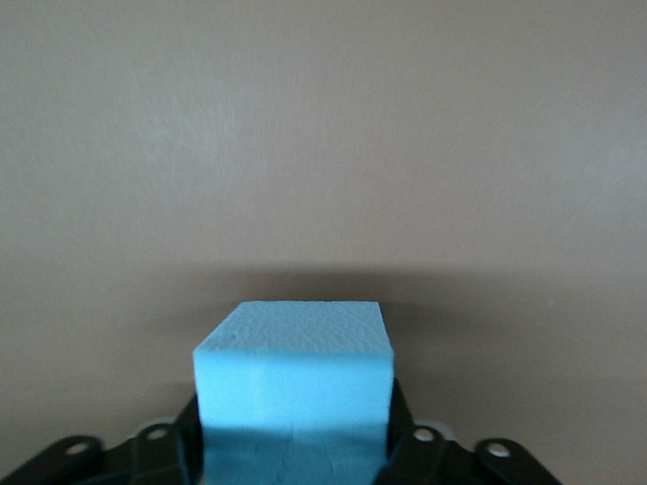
Point to the blue block. If it isn't there, say "N/A". (294, 369)
